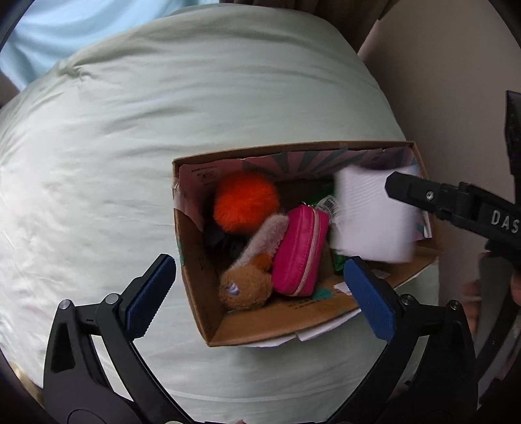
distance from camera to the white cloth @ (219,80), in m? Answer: 0.315m
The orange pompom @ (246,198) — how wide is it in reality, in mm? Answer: 67mm
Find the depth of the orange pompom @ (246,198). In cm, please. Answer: 19.5cm
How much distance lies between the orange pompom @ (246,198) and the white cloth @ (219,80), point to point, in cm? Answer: 25.7cm
